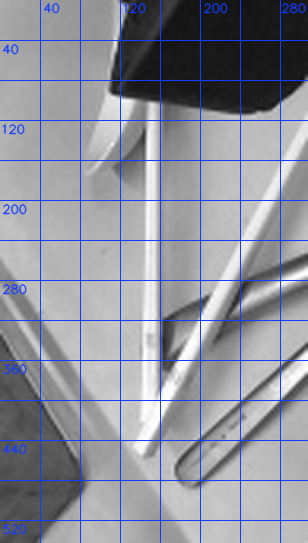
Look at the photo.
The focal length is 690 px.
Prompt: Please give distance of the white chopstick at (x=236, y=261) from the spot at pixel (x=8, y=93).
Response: 181 millimetres.

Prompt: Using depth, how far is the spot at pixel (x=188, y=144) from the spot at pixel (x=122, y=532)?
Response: 157 millimetres.

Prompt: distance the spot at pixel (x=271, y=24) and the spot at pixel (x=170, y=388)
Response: 180 millimetres.

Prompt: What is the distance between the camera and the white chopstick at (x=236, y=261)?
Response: 253 millimetres.

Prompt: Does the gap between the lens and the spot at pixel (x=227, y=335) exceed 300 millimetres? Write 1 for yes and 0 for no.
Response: 0

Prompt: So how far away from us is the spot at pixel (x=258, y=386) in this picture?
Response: 242 millimetres.

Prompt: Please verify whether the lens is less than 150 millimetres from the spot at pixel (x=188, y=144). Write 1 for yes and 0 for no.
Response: 0

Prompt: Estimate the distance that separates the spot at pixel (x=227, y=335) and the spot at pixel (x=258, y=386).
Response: 25 millimetres.

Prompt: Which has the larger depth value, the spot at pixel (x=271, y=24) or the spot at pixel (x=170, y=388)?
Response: The spot at pixel (x=170, y=388).

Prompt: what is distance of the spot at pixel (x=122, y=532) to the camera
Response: 266 millimetres.

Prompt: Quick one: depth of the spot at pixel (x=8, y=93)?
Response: 373 millimetres.

